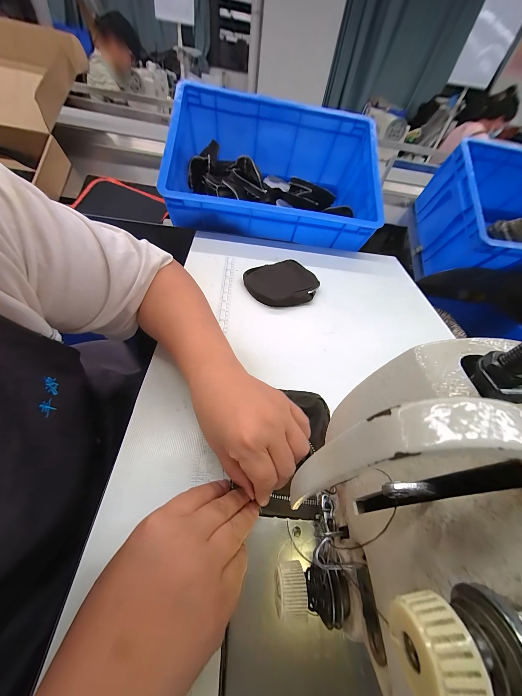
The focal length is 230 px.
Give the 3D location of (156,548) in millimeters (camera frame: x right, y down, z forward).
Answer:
(-64, 123, 142)

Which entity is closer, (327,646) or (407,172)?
(327,646)

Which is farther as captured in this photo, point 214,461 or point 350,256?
point 350,256

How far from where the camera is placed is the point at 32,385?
0.672ft

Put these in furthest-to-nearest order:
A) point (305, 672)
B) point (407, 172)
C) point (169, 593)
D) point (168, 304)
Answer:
point (407, 172)
point (168, 304)
point (305, 672)
point (169, 593)

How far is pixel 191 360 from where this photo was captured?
244 millimetres

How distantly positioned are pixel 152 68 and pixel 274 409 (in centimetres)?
202.5

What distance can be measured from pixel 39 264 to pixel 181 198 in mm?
398

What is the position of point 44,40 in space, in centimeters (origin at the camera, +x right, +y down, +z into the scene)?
(-60.1, -85.1, 64.1)

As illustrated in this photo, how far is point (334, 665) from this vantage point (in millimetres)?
172

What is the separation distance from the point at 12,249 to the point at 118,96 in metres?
1.515

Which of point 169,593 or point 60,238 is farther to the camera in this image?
point 60,238

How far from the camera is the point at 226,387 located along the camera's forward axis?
0.216 metres

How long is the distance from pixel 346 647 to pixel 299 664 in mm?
38

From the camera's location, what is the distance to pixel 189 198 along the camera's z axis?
1.637 ft

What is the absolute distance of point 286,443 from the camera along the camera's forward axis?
20.2 centimetres

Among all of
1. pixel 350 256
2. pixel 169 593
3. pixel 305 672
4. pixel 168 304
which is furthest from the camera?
pixel 350 256

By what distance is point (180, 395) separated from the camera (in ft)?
0.971

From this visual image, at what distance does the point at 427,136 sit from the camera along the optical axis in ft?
4.956

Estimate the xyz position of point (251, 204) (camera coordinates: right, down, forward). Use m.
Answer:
(-0.021, -0.314, 0.507)

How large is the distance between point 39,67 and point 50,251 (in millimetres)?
980

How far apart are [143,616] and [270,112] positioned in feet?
2.952

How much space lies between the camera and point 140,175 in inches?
29.89
